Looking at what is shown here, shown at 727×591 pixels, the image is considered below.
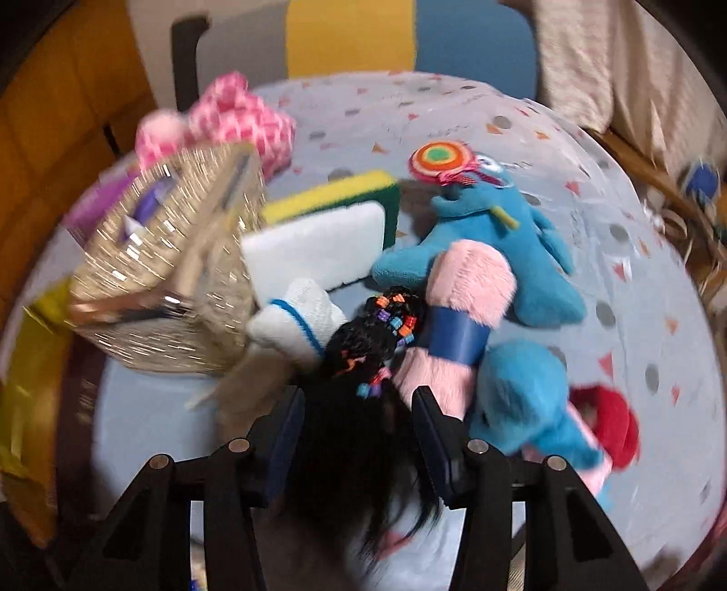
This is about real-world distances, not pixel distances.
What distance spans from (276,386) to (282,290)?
0.188ft

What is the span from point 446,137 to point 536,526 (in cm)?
43.2

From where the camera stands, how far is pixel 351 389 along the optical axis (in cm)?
14.7

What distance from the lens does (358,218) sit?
17.1 centimetres

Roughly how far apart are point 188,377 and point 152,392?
0.128 feet

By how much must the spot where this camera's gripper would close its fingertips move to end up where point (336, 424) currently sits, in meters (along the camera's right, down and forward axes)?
(-0.012, 0.020, 0.010)

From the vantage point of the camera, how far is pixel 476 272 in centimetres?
14.2

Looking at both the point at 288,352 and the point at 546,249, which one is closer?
the point at 288,352

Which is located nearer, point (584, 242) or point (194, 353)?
point (194, 353)

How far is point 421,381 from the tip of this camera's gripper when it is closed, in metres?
0.037

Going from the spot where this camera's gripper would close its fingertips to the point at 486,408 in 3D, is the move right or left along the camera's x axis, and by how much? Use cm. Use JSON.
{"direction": "right", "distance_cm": 6.4}

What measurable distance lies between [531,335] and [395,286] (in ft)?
0.389

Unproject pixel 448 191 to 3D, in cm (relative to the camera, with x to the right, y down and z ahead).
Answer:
(7.0, -9.7, 19.1)

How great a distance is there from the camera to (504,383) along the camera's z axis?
11.7cm

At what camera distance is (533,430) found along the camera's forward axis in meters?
0.102

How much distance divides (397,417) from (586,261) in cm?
27.1

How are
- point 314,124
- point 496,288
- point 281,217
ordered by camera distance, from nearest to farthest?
1. point 496,288
2. point 281,217
3. point 314,124

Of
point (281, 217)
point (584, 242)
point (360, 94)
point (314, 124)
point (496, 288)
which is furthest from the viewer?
point (360, 94)

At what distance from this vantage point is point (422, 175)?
199 millimetres

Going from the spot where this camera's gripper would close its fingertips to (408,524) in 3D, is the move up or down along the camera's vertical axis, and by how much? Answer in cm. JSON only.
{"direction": "down", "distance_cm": 8.3}

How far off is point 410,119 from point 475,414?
0.440m

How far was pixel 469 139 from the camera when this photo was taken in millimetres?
317

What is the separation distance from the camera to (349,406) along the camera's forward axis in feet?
0.469

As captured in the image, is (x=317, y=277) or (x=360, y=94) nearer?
(x=317, y=277)

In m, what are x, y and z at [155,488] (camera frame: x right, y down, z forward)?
(-0.056, 0.047, 0.051)

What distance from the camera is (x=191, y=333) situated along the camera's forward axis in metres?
0.123

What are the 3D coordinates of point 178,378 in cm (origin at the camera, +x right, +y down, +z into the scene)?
(-13.7, 4.6, 18.0)
